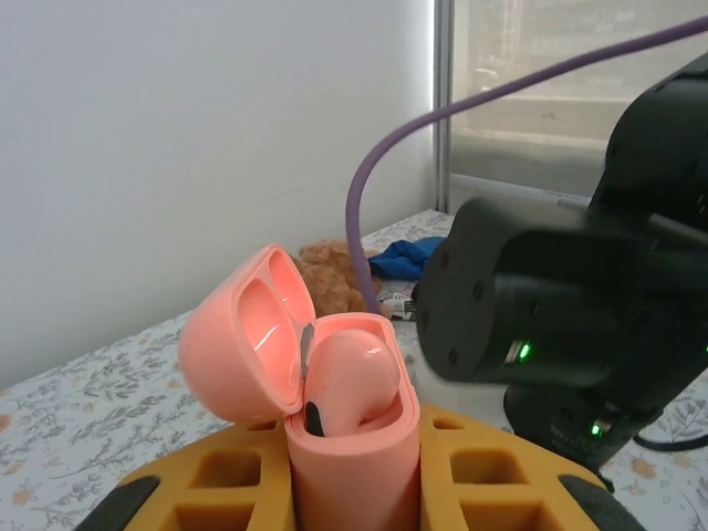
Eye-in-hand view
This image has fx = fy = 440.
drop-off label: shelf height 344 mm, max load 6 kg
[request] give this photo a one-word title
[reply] earbuds
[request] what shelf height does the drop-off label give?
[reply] the label gives a shelf height of 344 mm.
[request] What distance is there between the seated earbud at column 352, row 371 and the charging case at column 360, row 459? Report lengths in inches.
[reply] 0.5 inches
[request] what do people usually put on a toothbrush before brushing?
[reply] toothpaste
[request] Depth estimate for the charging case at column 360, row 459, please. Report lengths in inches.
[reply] Looks like 2.3 inches.
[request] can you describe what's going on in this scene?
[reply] a yellow-orange gripper is holding an open pink case with a pink earbud inside. a black robot arm with small green lights is on the right, and a purple cable curves across the view. behind them there's a fuzzy brown thing and some blue fabric near a plain pale wall.
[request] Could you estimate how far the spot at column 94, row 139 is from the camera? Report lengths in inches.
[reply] Looks like 23.3 inches.
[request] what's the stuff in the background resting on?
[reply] a white floral-patterned surface
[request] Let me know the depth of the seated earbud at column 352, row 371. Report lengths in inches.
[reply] About 2.6 inches.
